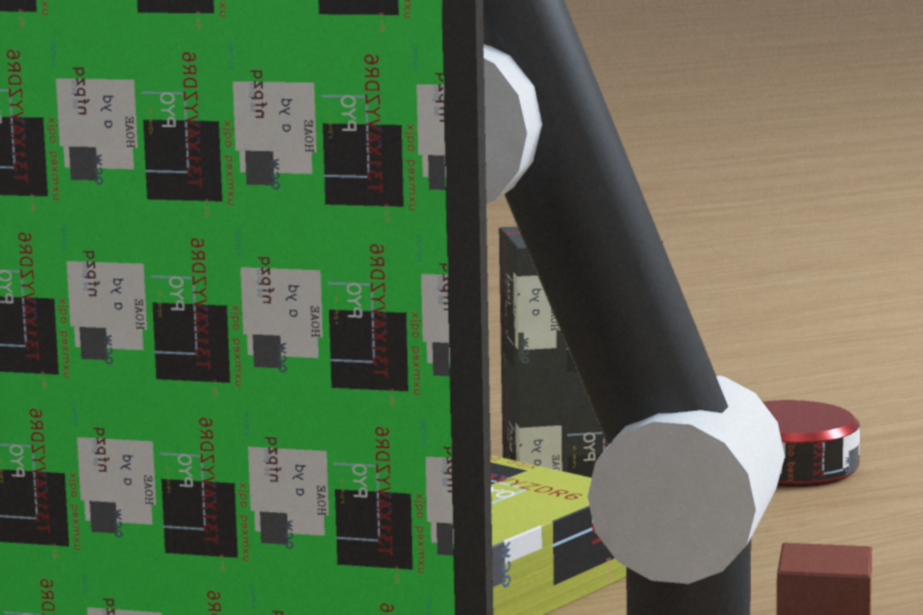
Operator: Is the surface at 801,383 more remote from the camera than the surface at 526,458? (Y/N)
Robot: Y
Operator: Taking the surface at 491,371 as the closer one, how much farther is the surface at 819,47?
Robot: About 1.78m.
Operator: Is the surface at 440,409 more than 0.3m from where the picture was taken? (Y/N)
Robot: Y
Operator: Find the distance between the surface at 365,426 and the camera.
Robot: About 0.65m from the camera.
Operator: Please report the distance between the lens and the surface at 219,444.
Robot: The depth is 0.66m.
Operator: I'd like to know the distance between the surface at 801,383 and the surface at 365,426.
Robot: Around 1.10m, point to point.
